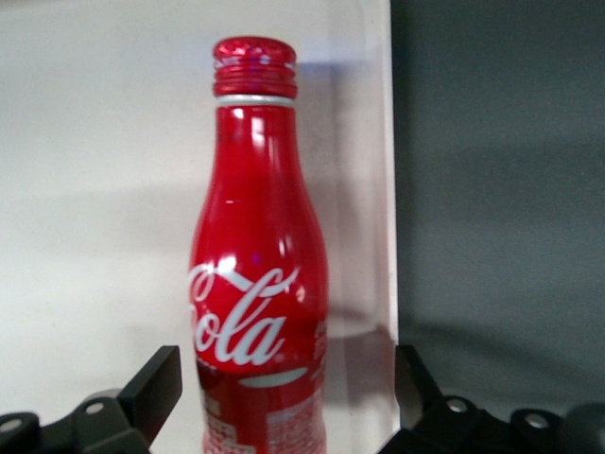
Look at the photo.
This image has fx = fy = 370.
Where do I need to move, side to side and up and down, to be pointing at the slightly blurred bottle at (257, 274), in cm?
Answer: You'd go 0.6 cm to the left and 4.2 cm up.
